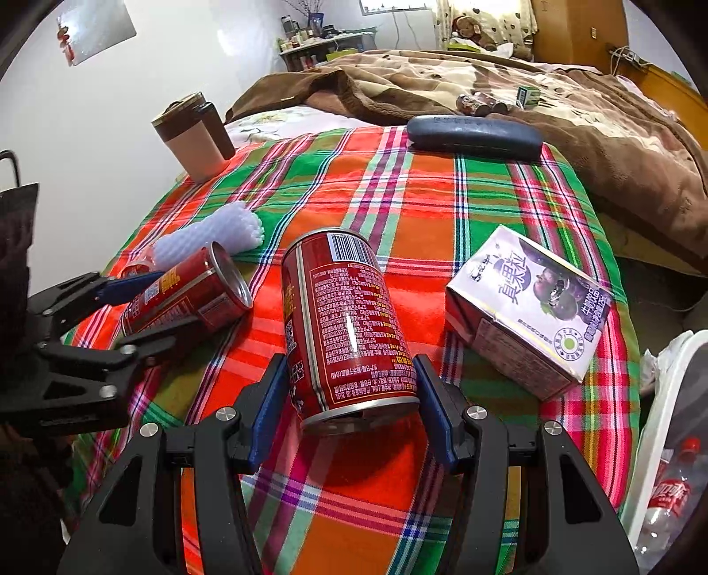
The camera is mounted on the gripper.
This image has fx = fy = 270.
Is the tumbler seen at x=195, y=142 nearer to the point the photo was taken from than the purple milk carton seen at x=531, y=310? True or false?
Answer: false
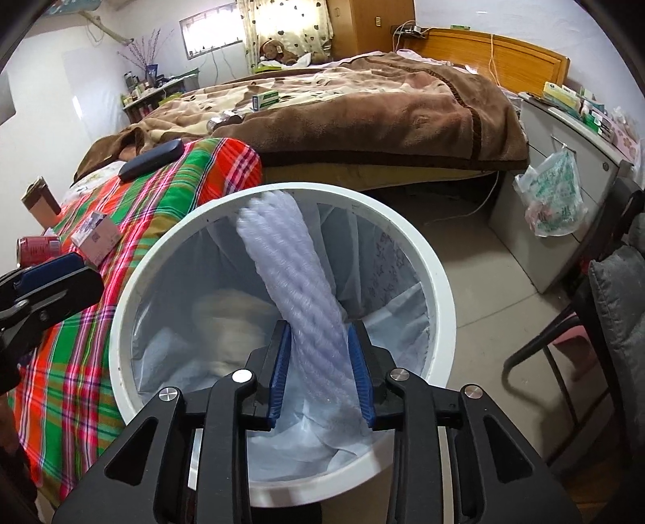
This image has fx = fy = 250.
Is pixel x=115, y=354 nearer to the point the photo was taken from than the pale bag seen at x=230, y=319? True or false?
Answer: true
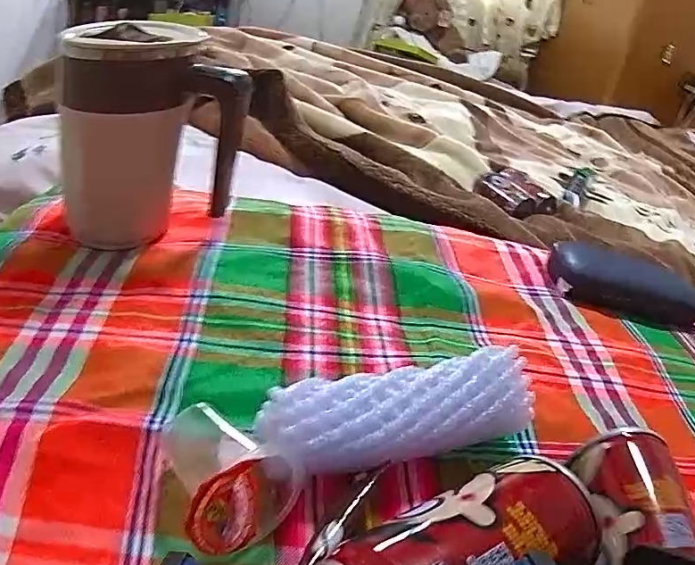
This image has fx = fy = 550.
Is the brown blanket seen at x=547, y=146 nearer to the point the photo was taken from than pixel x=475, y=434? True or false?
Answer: false
